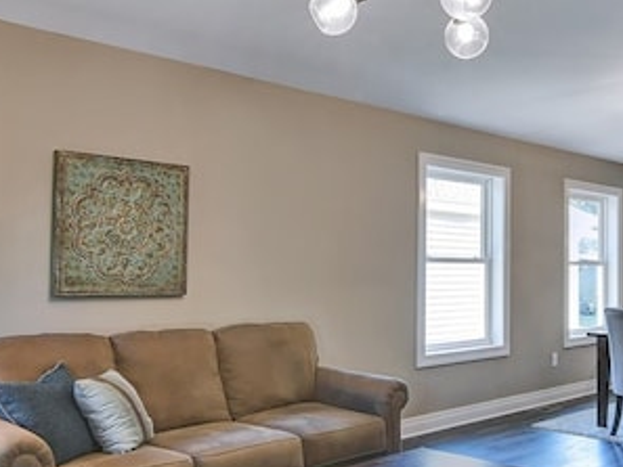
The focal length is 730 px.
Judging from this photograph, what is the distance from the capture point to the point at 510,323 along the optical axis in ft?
20.0

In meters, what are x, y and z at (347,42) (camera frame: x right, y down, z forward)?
(0.22, -1.13, 4.32)

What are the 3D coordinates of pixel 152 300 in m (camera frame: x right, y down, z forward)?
(-0.84, 0.36, 4.06)

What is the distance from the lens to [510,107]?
18.2ft

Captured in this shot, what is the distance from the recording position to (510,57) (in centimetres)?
472

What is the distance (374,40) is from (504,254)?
2.49m

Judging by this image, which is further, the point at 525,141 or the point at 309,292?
the point at 525,141

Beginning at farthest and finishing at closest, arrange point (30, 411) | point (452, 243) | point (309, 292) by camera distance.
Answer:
point (452, 243)
point (309, 292)
point (30, 411)

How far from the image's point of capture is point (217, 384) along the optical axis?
155 inches

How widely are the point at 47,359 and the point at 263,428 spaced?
3.40ft

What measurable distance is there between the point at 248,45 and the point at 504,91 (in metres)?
2.04

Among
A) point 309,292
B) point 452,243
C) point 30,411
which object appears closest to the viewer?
point 30,411

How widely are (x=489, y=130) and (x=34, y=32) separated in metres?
3.56

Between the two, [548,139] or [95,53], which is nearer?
[95,53]

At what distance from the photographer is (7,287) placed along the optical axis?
11.9 feet

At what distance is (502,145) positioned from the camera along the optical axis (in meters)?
6.09

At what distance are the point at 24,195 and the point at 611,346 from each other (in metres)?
4.06

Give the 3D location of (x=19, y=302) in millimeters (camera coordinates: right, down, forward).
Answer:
(-1360, 330, 3655)

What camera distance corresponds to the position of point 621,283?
289 inches

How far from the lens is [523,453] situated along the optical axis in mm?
4705

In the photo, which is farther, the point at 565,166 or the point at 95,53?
the point at 565,166

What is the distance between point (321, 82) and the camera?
472cm

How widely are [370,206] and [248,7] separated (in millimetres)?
1786
